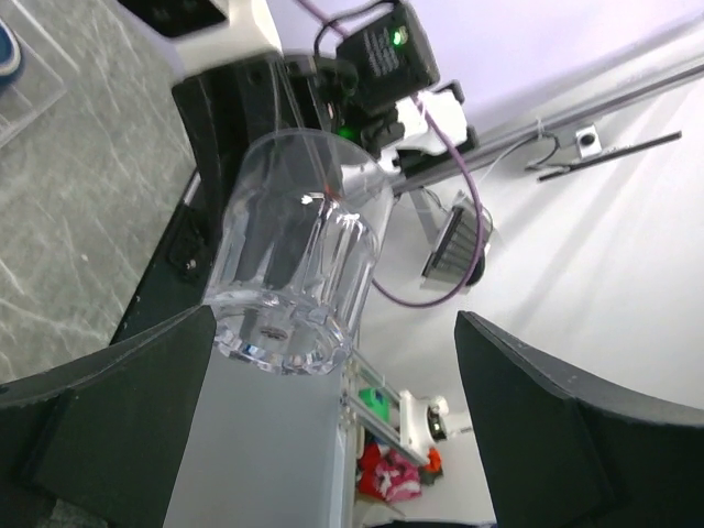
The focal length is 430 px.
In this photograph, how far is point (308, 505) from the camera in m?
0.724

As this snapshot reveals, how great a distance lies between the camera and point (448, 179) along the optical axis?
923 millimetres

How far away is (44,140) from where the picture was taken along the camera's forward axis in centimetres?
50.8

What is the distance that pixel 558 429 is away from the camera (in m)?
0.075

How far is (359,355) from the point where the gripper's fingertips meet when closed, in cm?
91.4

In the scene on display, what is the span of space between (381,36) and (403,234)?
2.946 feet

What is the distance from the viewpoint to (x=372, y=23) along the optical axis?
0.276m

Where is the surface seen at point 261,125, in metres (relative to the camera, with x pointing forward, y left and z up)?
(0.218, 0.045, 0.071)

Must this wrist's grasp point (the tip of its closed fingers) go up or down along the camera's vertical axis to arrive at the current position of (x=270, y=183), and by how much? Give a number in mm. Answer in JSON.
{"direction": "up", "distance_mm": 54}

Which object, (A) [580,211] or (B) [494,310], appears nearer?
(A) [580,211]

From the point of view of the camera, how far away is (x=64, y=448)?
2.85 inches

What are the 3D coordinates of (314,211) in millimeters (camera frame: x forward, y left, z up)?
(177, 15, 23)

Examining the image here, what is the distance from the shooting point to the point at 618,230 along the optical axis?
1.164 meters

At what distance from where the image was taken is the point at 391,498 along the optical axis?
84.10 inches

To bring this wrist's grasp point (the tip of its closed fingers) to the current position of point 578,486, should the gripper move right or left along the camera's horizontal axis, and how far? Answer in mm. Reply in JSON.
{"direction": "right", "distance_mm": 43}

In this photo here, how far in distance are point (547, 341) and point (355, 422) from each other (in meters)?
0.887

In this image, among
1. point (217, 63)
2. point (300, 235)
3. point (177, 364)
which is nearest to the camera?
point (177, 364)

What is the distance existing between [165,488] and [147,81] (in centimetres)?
74.2

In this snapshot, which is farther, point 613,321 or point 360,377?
point 613,321

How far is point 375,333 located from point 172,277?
3.396ft

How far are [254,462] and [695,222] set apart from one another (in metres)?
1.231

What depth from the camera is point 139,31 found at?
71.4cm

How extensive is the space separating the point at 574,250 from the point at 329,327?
1.237 meters

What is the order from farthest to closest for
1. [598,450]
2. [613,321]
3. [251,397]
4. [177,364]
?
1. [613,321]
2. [251,397]
3. [177,364]
4. [598,450]

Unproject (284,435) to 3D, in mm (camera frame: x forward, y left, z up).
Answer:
(725, 112, -284)

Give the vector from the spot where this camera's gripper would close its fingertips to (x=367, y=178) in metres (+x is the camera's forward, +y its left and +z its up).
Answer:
(0.045, -0.014, 0.057)

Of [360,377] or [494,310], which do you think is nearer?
[360,377]
